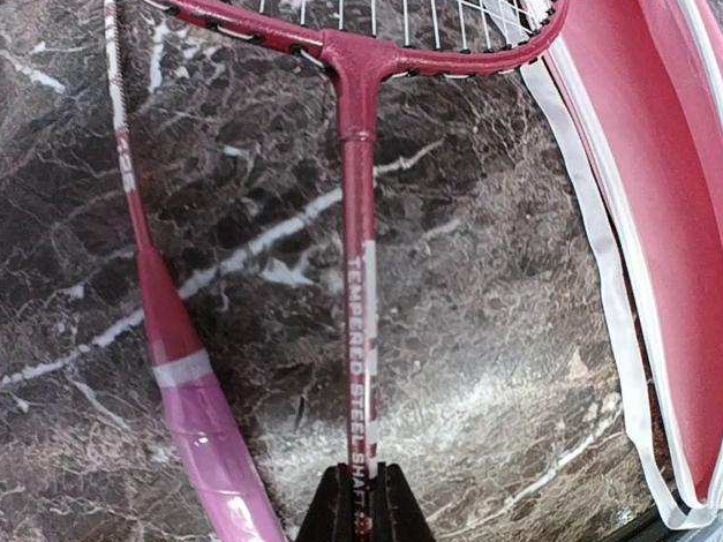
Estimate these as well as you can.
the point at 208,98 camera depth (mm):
152
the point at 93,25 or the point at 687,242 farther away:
point at 687,242
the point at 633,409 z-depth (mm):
174
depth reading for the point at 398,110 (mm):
162
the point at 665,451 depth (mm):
179
